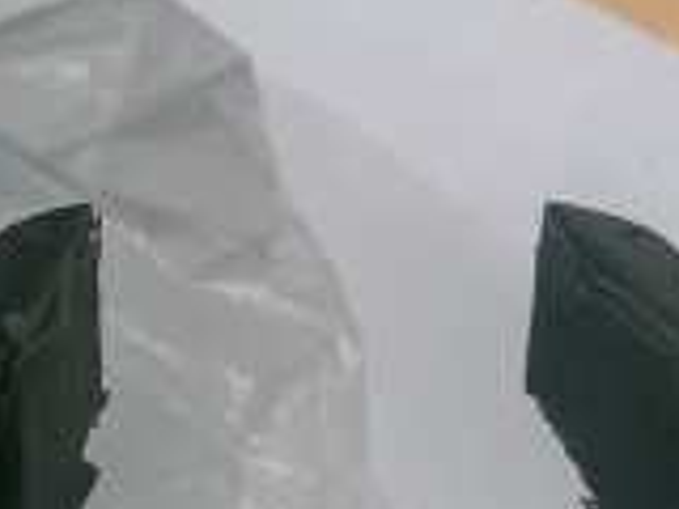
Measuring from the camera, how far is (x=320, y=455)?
249 millimetres

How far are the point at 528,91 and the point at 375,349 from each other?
0.125 metres

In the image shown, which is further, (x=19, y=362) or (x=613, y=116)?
(x=613, y=116)

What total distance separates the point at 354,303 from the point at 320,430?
46mm

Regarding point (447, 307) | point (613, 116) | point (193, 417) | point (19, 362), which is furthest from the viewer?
point (613, 116)

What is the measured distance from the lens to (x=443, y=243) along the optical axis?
297 millimetres

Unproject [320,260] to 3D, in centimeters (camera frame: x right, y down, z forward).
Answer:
(-0.7, 0.2, 29.0)

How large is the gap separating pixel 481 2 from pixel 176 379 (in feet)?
0.686

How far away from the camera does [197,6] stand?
381 millimetres

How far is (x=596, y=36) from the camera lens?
0.358 meters

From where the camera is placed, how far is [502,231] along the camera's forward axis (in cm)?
30.0

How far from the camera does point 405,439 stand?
255 mm

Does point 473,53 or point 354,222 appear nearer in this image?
point 354,222

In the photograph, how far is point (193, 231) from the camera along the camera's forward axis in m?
0.277

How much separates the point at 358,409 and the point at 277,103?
0.130m

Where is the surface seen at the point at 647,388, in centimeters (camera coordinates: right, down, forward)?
(2.6, 1.1, 8.2)

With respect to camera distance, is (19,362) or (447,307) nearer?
(19,362)

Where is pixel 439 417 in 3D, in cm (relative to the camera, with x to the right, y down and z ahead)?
(2.6, 4.4, 25.8)

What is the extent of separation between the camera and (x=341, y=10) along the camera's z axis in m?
0.375

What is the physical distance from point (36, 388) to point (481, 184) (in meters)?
0.252

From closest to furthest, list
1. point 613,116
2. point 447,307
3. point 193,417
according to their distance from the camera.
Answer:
1. point 193,417
2. point 447,307
3. point 613,116

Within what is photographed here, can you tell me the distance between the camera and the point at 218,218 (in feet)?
0.927
